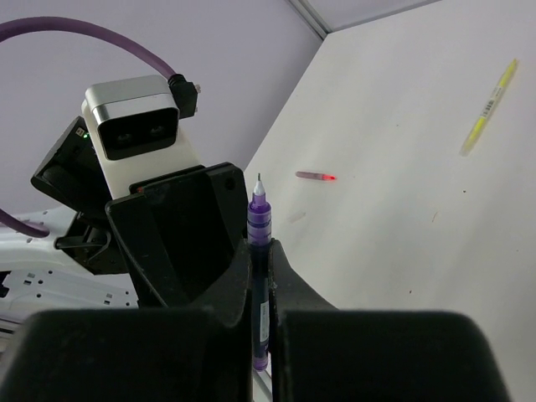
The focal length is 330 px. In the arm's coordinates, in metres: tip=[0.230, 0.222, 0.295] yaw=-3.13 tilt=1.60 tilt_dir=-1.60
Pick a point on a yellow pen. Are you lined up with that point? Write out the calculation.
Yellow pen: at (499, 90)
Spot straight below the gripper: (482, 374)
Gap right in the picture ~ 0.161 m
Gap up in the picture ~ 0.303 m
Picture right, in the arm's axes = (cos(yaw), sin(yaw)) = (cos(-3.13), sin(-3.13)) = (-1.000, -0.012)
Picture up, in the arm's axes = (-sin(yaw), cos(yaw)) = (0.012, -1.000)
Move = gap right * picture right + gap up * picture up = 0.161 * (-1.000, -0.012) + 0.303 * (0.012, -1.000) = (-0.157, -0.305) m
Goal = tip + move = (0.230, 0.222) + (-0.157, -0.305) = (0.073, -0.083) m
Length of the move = sqrt((-0.157)**2 + (-0.305)**2) = 0.343 m
Lined up (within 0.02 m)? 0.343 >= 0.02, so no
